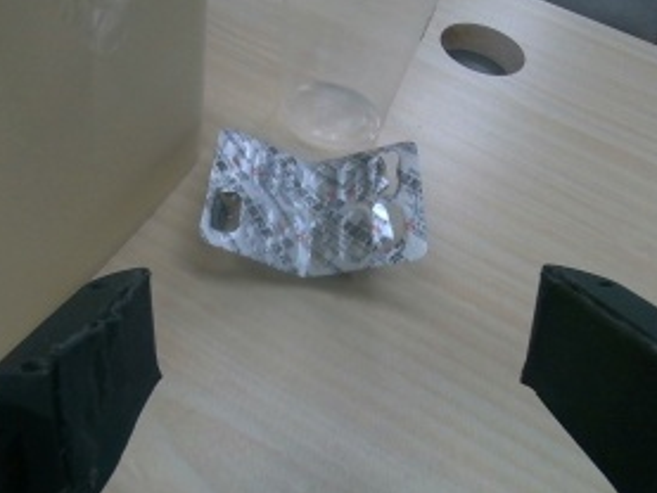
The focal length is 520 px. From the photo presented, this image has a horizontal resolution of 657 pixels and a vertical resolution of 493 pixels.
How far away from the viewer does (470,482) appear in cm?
16.4

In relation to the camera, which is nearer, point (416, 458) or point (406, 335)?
point (416, 458)

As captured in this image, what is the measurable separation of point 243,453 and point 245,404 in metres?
0.016

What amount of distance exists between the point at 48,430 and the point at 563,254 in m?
0.213

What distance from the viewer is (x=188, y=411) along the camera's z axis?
15.9 centimetres

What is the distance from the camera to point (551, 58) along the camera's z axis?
314mm

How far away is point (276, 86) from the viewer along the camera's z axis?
256 millimetres

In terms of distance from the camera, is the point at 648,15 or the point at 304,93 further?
the point at 648,15

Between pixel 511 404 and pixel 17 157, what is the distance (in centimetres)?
16.9

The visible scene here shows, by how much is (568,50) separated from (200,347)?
28.4 centimetres

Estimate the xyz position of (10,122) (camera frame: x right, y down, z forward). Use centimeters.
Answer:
(-7.2, -2.8, 11.2)

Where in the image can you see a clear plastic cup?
(333, 105)

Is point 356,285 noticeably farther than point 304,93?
No

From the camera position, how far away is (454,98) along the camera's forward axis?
10.81 inches

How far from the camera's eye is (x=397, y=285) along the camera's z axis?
0.201 m

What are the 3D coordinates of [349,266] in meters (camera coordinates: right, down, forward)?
(0.007, 0.007, 0.190)

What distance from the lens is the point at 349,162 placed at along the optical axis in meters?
0.217

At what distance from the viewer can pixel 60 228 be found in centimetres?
14.8
